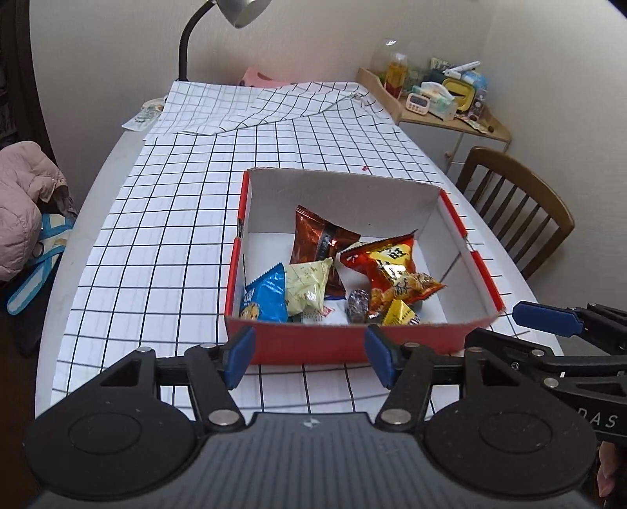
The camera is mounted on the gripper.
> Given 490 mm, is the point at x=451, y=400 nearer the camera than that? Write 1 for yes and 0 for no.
1
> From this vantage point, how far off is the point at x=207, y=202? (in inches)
18.3
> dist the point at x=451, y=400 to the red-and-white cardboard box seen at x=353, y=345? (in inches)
6.3
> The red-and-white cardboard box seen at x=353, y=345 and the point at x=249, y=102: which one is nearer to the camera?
red-and-white cardboard box seen at x=353, y=345
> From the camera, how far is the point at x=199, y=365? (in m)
0.084
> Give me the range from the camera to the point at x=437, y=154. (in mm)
938
